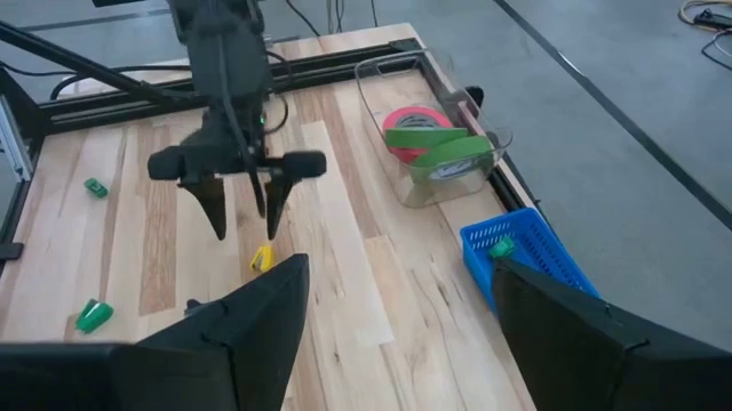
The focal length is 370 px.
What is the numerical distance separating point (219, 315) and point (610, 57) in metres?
2.901

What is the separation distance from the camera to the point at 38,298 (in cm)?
49.1

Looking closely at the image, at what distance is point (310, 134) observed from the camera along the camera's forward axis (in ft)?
2.205

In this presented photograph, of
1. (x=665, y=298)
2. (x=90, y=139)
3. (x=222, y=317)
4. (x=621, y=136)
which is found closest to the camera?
(x=222, y=317)

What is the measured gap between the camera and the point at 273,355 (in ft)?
0.258

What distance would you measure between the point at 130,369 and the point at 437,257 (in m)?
0.502

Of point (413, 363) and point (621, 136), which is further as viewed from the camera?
point (621, 136)

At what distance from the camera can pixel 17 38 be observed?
1.793 ft

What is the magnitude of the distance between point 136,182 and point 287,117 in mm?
279

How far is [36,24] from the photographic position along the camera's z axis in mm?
2535

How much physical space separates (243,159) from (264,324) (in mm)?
303

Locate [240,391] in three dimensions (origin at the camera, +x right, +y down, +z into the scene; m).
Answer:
(-0.022, 0.032, 0.064)

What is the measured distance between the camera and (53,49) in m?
0.574

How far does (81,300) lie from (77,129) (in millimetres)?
368

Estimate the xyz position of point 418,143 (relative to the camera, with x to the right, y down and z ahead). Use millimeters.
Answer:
(70, -88, 510)

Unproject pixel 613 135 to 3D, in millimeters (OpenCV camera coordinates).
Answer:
(1276, -372, 1907)

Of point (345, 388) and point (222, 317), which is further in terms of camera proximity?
point (345, 388)

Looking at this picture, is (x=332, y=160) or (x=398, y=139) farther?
(x=332, y=160)

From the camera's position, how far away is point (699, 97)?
6.823 ft

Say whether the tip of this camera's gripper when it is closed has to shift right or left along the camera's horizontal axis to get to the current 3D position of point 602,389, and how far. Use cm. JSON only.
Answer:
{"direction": "right", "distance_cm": 3.0}

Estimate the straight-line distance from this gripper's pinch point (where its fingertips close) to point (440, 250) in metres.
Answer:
0.433

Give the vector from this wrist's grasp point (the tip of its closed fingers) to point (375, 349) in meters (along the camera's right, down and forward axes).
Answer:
(0.000, 0.155, 0.341)

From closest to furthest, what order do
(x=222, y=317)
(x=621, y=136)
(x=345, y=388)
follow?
(x=222, y=317)
(x=345, y=388)
(x=621, y=136)

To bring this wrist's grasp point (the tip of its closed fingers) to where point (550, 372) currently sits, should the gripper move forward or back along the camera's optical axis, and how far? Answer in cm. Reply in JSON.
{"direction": "back", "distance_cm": 3.2}

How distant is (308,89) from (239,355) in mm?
738

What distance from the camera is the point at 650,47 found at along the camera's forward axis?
238.2 centimetres

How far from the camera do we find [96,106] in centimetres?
70.3
